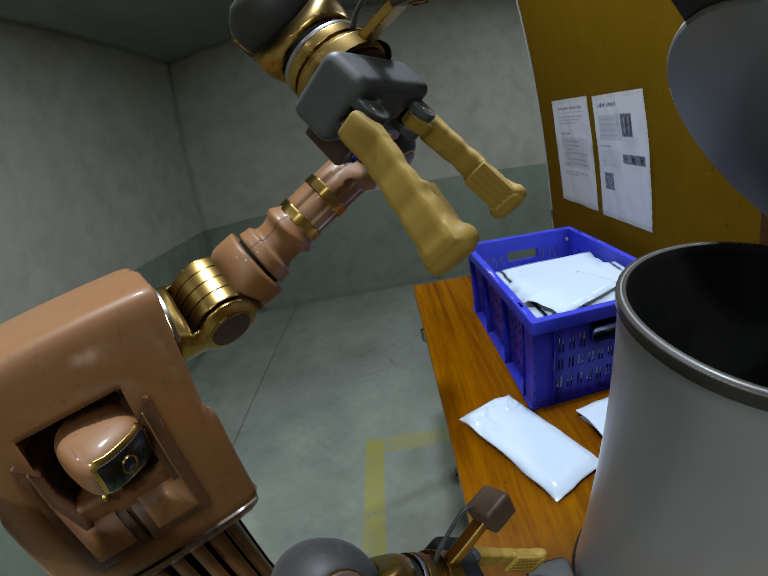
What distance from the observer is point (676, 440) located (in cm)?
16.4

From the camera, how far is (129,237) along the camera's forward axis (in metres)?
2.361

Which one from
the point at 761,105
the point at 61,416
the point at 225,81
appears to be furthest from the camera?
the point at 225,81

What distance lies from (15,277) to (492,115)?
3717 millimetres

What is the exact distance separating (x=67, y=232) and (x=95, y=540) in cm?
214.6

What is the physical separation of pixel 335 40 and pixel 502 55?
3658 millimetres

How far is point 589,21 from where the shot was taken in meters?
0.665

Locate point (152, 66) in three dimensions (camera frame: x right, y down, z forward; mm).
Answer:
(-2083, -1993, 2726)

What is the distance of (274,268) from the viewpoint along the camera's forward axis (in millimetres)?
495

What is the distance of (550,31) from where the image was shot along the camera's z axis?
85.5 cm

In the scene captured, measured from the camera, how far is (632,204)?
73.6 centimetres

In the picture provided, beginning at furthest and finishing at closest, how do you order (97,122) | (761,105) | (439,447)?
(97,122)
(439,447)
(761,105)

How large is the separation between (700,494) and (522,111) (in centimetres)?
372.7

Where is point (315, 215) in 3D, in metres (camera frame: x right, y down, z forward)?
(-0.089, -0.094, 0.501)

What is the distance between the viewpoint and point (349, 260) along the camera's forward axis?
3.715 metres

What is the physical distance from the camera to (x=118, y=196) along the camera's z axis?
2.264 metres

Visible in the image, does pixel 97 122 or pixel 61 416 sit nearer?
pixel 61 416

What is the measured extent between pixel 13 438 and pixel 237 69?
3.674m

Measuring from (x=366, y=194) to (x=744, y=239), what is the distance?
3.255 m

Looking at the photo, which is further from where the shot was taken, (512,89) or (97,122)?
(512,89)

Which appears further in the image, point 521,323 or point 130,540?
point 521,323

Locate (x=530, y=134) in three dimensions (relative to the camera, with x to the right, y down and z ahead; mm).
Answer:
(1370, -1436, 3322)

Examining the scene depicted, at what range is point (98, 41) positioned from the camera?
1930mm
